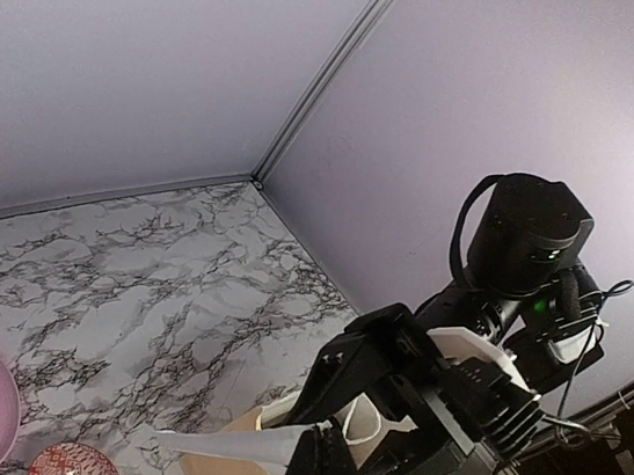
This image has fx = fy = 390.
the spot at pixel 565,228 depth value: 7.5 inches
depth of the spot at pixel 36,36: 15.6 inches
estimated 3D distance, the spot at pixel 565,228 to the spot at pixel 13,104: 26.7 inches
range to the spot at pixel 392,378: 8.1 inches
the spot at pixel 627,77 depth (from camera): 21.2 inches
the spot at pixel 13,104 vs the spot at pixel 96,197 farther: The spot at pixel 96,197
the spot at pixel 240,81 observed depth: 30.1 inches
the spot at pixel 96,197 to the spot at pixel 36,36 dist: 14.4 inches
